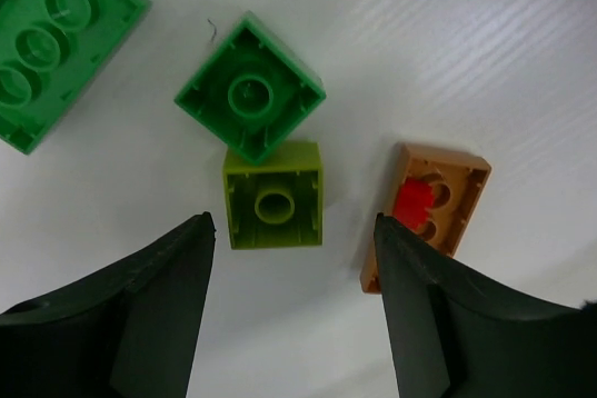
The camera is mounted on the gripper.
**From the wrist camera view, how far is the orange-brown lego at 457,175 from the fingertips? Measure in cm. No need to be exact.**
6 cm

